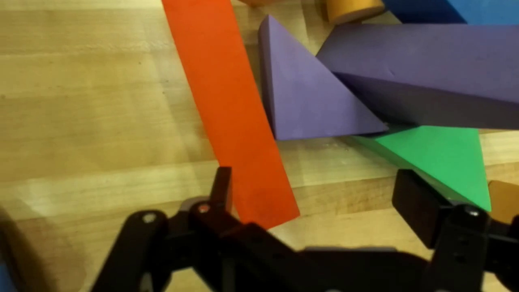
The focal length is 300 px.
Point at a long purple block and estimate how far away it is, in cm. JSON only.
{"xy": [431, 73], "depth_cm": 14.3}
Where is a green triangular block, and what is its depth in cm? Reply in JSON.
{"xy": [436, 151], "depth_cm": 19.6}
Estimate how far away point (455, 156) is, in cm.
19.8
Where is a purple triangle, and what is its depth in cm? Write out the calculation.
Location: (314, 110)
Edge pixels: (272, 128), (329, 70)
Apparent size = sqrt((329 - 272)^2 + (128 - 70)^2) = 81 px
Real size: about 4.9 cm
Depth = focal length * real size / apparent size = 300 * 4.9 / 81 = 18.1 cm
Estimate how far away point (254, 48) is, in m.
0.207
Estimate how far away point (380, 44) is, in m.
0.174
